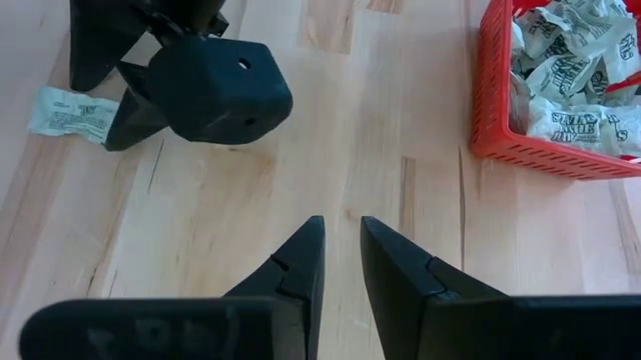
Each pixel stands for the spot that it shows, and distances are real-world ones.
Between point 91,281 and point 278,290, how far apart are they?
0.185m

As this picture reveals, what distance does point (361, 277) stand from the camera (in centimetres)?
20.6

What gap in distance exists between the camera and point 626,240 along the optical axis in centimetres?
23.2

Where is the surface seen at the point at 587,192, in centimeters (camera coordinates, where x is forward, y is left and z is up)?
(24.0, -20.1, -1.0)

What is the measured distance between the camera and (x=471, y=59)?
26.5cm

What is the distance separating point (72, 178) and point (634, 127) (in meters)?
0.349

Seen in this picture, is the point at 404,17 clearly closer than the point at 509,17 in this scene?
No

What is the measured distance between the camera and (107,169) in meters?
0.210

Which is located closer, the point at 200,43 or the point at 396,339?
the point at 396,339

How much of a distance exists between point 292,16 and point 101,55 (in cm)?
14.0

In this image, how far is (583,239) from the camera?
229 mm

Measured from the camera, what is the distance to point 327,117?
0.237m

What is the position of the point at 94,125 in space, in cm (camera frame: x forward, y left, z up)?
(21.2, 14.7, 3.5)

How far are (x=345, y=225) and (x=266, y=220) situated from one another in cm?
5.1

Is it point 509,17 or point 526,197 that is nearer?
point 509,17

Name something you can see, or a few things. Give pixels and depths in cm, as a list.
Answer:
- basket (491, 100): 21.1 cm

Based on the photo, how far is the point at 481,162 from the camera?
23.9 cm

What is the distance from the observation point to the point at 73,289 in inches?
7.41
